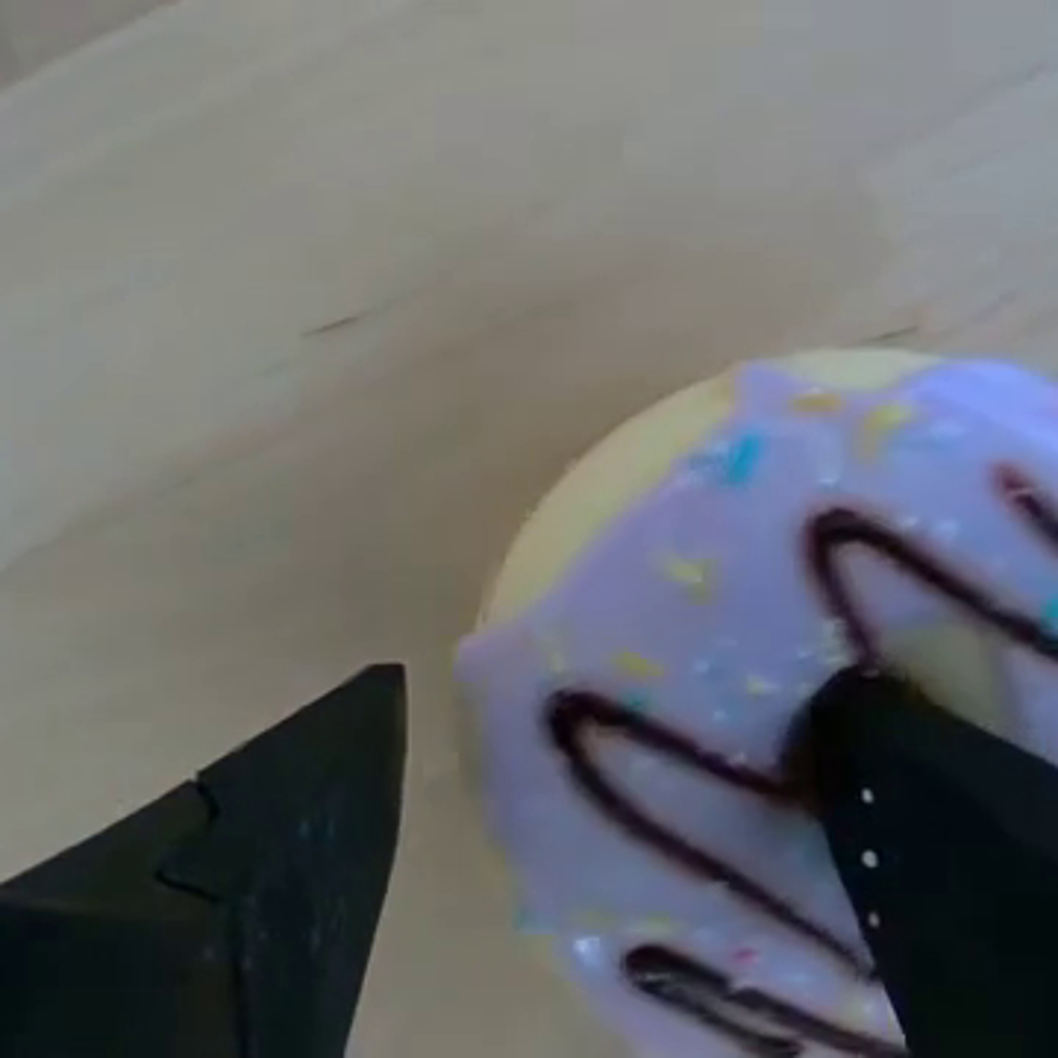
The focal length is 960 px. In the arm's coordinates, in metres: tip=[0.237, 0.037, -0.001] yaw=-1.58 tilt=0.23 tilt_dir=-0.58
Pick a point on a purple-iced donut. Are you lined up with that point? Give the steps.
Purple-iced donut: at (689, 624)
Going straight down, the gripper lands at: (578, 705)
Gap right in the image ≈ 0.007 m
Gap up in the image ≈ 0.014 m
Image right, in the arm's axes = (cos(yaw), sin(yaw)) = (cos(-1.58), sin(-1.58)) = (-0.009, -1.000)
Image up, in the arm's axes = (-sin(yaw), cos(yaw)) = (1.000, -0.009)
Move = gap right * image right + gap up * image up = 0.007 * (-0.009, -1.000) + 0.014 * (1.000, -0.009) = (0.014, -0.007) m
Target = tip + move = (0.237, 0.037) + (0.014, -0.007) = (0.251, 0.030) m
Distance to move = sqrt(0.014^2 + (-0.007)^2) = 0.016 m
Lined up (within 0.02 m)? 0.016 < 0.02, so yes
